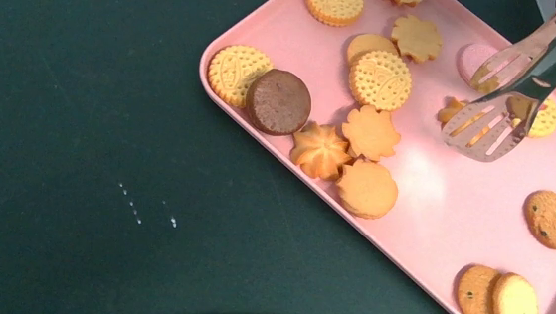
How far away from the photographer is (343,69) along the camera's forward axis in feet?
1.082

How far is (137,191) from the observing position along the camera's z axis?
27.8cm

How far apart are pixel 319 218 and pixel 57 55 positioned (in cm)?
21.3

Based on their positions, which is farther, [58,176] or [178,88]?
[178,88]

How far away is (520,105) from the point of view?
23.4cm

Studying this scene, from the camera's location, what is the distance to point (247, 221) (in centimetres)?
27.9

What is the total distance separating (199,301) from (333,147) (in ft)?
0.419

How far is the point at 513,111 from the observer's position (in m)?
0.240

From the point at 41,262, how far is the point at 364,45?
261 millimetres

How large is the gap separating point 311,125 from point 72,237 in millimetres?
165

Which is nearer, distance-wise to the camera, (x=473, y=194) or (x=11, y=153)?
(x=11, y=153)

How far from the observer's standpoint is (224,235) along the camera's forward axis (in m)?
0.274

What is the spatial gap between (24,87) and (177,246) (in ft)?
0.488

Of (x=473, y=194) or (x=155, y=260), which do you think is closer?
(x=155, y=260)

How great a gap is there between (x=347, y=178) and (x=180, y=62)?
14.7 cm

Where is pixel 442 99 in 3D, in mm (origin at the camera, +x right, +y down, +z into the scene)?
(129, -45, 332)

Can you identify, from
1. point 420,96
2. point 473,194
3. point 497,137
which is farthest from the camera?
point 420,96

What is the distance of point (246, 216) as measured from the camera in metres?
0.281

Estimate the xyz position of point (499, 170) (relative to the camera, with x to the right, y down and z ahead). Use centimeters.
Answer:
(16.7, 1.0, 31.6)

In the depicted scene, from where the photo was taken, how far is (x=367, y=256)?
0.280 metres

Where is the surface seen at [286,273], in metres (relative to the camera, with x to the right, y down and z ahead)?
(0.006, 0.072, 0.270)

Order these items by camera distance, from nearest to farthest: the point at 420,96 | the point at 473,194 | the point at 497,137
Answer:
the point at 497,137 → the point at 473,194 → the point at 420,96

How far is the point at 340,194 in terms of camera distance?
0.276 m
